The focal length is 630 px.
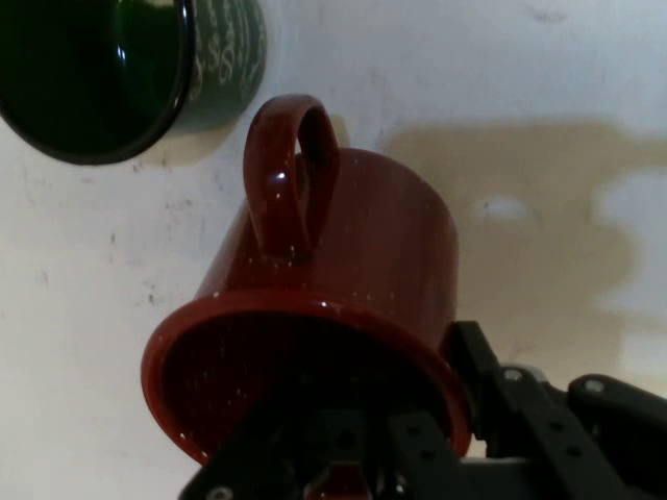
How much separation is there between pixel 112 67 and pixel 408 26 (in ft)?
0.448

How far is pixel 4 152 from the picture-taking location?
0.330m

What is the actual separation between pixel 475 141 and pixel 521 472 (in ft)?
0.574

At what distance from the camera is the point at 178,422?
0.570 ft

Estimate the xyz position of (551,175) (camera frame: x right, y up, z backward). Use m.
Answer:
(0.087, 0.030, -0.254)

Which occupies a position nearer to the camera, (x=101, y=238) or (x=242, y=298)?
(x=242, y=298)

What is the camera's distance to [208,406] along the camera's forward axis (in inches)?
7.28

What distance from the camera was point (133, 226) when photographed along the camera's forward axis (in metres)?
0.320

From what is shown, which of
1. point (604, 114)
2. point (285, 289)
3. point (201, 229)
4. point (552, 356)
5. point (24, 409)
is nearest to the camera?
point (285, 289)

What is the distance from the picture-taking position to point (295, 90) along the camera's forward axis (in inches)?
10.84

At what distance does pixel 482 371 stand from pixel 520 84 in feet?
0.476

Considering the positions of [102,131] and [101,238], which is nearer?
[102,131]

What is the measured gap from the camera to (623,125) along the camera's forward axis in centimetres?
24.1

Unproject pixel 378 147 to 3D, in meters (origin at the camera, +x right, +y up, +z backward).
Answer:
(0.019, 0.044, -0.271)

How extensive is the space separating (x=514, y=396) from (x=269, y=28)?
0.657 ft

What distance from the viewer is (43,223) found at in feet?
1.103

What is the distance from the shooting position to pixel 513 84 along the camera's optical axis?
24.9cm

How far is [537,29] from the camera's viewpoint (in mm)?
241

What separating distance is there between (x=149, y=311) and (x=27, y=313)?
0.079 metres

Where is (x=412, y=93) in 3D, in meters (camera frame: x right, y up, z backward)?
(0.032, 0.065, -0.261)

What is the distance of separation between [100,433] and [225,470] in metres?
0.289

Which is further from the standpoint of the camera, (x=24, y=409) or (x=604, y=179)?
(x=24, y=409)

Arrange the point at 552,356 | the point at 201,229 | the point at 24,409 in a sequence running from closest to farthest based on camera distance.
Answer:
the point at 552,356 → the point at 201,229 → the point at 24,409
